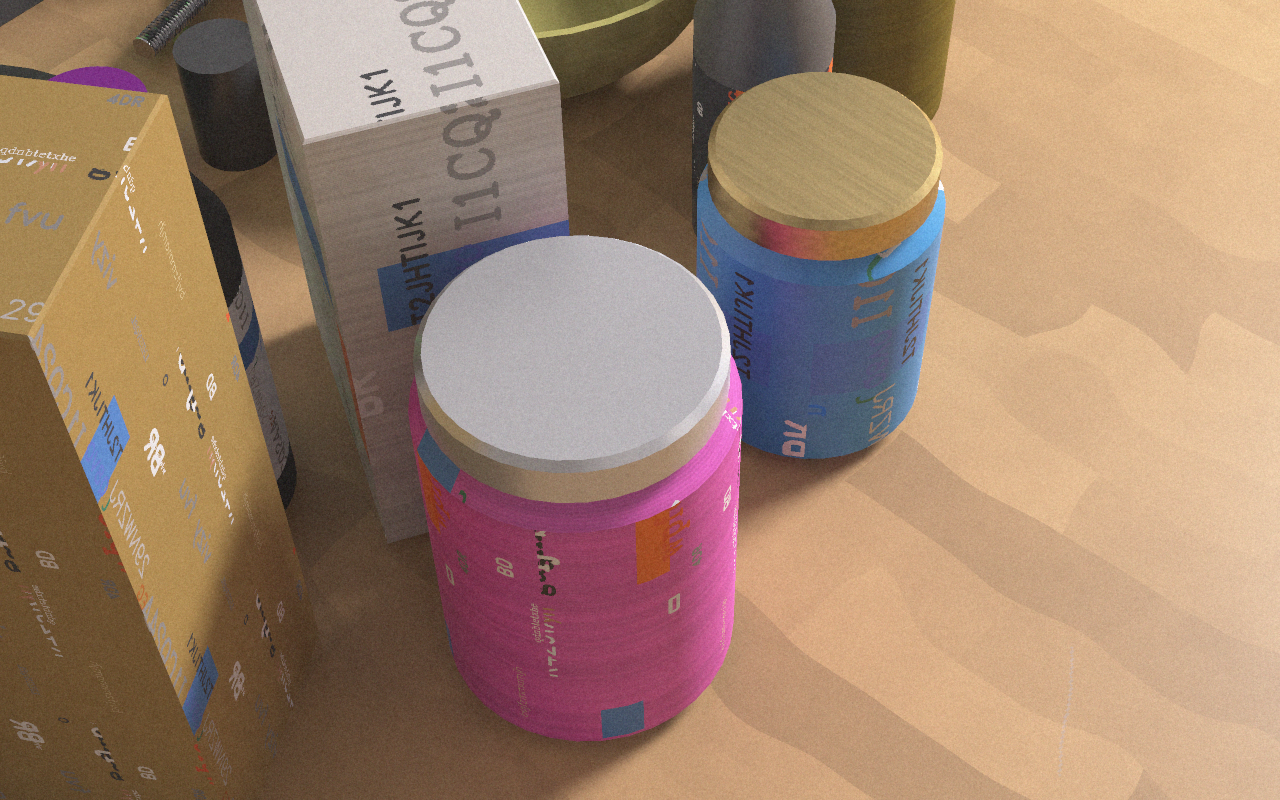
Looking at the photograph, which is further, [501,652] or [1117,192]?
[1117,192]

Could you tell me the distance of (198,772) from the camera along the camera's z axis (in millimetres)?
436

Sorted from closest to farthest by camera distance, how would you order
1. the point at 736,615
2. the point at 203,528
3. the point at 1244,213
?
1. the point at 203,528
2. the point at 736,615
3. the point at 1244,213

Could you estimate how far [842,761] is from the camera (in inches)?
18.95

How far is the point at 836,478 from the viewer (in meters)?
0.543

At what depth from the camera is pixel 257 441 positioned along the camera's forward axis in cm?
43.7

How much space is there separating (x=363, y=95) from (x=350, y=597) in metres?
0.163

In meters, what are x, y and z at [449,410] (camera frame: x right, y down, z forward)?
(-0.043, 0.002, 0.405)

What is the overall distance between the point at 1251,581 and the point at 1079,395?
0.263ft

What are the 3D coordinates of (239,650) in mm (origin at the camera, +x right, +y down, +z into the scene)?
(-99, 62, 445)

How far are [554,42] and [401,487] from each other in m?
0.166

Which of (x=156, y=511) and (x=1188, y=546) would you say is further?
(x=1188, y=546)

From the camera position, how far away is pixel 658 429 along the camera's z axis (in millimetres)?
400

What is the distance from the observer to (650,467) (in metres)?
0.402

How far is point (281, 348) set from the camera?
1.904ft

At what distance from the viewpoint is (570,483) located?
1.307ft

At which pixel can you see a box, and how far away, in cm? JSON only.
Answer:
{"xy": [404, 183], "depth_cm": 42.8}

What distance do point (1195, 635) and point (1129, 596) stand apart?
0.069 feet
